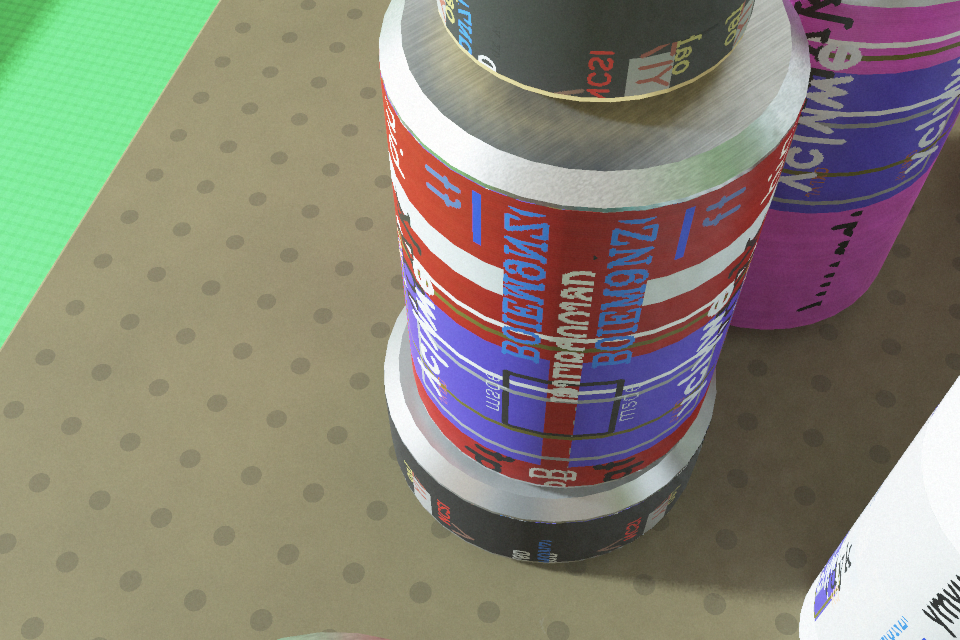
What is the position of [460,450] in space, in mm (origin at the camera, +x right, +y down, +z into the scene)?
(-5, 31, 259)

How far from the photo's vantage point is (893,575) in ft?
0.699

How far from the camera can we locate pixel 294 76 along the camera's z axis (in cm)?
38.4

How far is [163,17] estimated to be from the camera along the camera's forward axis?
1413 millimetres

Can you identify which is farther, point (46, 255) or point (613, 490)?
point (46, 255)

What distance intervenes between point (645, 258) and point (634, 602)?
0.128m

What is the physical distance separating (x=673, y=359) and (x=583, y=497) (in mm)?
56

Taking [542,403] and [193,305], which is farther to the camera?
[193,305]

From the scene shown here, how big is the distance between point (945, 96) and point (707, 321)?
8.8cm

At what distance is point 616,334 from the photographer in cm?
20.0

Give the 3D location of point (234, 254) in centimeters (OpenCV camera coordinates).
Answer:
(-7.6, -2.0, 34.1)

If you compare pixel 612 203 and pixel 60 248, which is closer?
pixel 612 203

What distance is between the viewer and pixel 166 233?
346mm

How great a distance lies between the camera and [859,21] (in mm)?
223

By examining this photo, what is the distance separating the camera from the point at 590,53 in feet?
0.532

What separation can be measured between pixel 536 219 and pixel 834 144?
0.109m

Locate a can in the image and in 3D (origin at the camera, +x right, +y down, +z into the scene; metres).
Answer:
(577, 243), at (0.016, -0.012, 0.177)

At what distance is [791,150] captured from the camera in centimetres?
25.6
